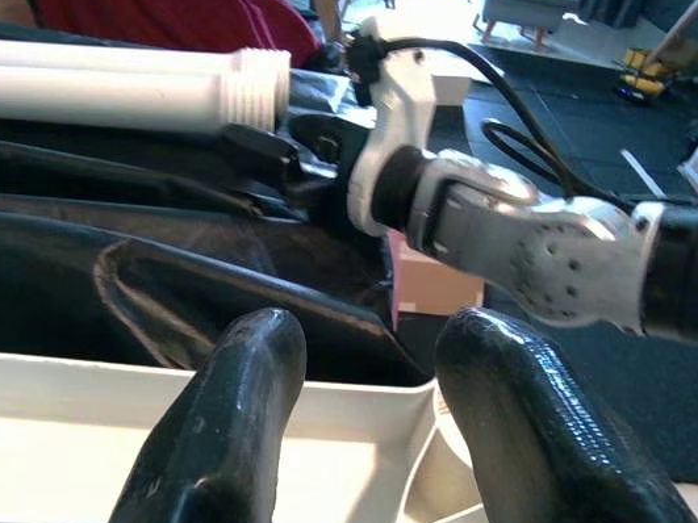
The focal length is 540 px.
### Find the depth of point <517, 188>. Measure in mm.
255 millimeters

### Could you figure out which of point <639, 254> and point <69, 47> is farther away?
point <69, 47>

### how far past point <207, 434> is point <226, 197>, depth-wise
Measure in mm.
226 millimeters

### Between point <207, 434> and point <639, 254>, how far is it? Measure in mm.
209 millimeters

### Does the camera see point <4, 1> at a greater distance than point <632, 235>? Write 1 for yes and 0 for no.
1

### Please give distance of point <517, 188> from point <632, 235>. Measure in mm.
55 millimeters

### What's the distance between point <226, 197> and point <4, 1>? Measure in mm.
1009 millimeters

